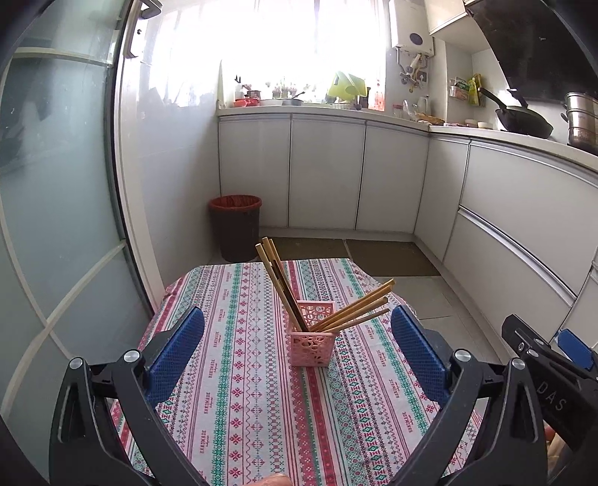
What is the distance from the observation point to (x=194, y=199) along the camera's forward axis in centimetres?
91.2

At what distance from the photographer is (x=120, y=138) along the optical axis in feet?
0.98

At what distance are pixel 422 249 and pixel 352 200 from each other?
0.54 metres

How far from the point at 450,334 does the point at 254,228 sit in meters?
1.01

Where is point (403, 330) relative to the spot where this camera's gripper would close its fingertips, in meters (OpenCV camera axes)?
(0.048, 0.005, -0.037)

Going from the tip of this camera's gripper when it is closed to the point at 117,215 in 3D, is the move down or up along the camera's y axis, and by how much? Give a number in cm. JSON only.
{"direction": "up", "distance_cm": 9.2}

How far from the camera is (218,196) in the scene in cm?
121.9

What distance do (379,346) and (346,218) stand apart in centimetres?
100.1

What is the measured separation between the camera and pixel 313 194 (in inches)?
49.66

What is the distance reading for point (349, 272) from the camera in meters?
0.63

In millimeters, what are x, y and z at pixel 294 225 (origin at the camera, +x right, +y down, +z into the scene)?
(-26, -110, 1359)

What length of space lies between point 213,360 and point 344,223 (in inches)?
44.32

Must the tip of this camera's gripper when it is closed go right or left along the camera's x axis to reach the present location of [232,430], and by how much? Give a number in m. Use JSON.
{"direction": "left", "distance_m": 0.096}

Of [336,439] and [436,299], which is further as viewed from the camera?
[436,299]

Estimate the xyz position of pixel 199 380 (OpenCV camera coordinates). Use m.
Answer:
(-0.169, 0.231, 0.317)

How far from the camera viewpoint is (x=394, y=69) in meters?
1.30

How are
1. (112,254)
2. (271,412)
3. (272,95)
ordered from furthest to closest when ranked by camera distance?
(272,95), (112,254), (271,412)

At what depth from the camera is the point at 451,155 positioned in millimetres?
898

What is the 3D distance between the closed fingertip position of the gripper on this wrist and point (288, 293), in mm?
218

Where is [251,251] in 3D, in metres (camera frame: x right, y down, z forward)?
(-0.245, 0.037, 1.179)

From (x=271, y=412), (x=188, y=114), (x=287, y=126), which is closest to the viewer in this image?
(x=271, y=412)

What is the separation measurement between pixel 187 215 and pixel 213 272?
0.38 metres

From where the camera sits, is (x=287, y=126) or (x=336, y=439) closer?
(x=336, y=439)

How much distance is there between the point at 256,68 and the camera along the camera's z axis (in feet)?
4.51

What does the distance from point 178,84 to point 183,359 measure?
89.2 centimetres

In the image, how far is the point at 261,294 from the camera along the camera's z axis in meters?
0.54

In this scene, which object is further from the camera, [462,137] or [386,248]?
[386,248]
